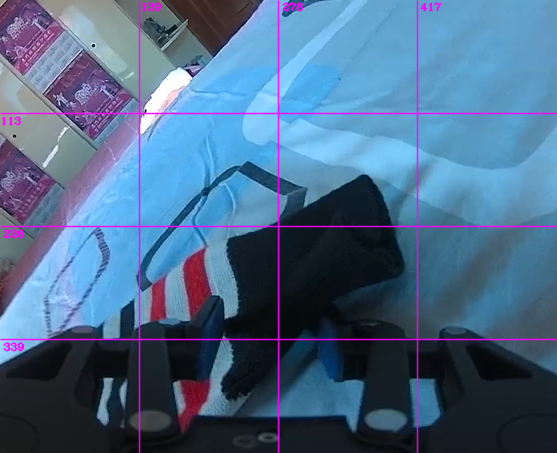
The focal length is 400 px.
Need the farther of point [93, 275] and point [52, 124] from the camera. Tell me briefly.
Looks like point [52, 124].
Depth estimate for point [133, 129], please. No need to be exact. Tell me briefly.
That's 1.7 metres.
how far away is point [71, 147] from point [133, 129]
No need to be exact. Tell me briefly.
Approximately 1.0 metres.
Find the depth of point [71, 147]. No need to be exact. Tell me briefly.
Approximately 2.4 metres.
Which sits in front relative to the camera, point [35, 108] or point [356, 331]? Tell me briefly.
Going with point [356, 331].
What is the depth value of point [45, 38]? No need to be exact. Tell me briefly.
Around 2.0 metres.
